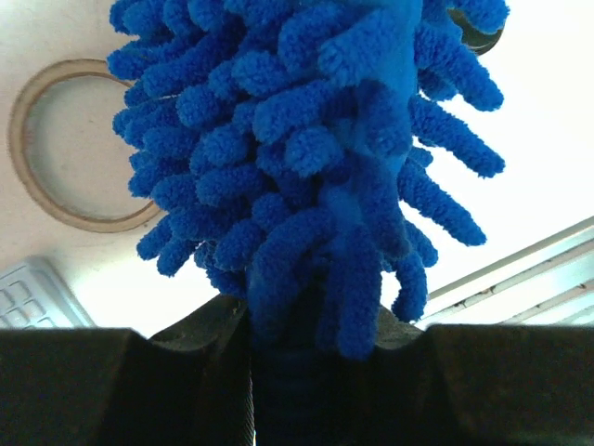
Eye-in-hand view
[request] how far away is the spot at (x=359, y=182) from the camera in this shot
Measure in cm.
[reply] 8.0 centimetres
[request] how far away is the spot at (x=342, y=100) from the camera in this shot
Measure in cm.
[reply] 7.7 centimetres
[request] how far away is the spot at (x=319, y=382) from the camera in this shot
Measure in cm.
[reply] 9.3 centimetres
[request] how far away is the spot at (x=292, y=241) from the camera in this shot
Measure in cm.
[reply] 8.3 centimetres
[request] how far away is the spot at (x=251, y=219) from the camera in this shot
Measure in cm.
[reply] 9.1 centimetres
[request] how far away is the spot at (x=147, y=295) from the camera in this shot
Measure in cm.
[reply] 22.8 centimetres
